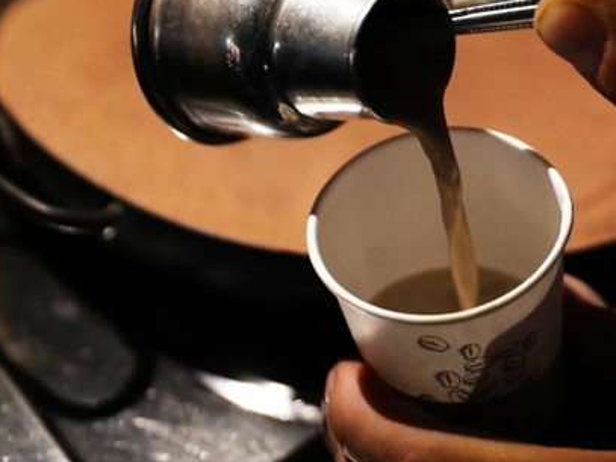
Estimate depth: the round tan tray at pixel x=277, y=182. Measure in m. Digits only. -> 0.592
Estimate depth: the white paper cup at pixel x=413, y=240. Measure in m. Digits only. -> 0.470
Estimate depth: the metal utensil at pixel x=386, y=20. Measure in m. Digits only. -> 0.410
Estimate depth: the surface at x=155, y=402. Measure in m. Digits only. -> 0.528
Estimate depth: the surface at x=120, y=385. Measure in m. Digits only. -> 0.533
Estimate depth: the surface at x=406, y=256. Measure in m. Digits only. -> 0.470
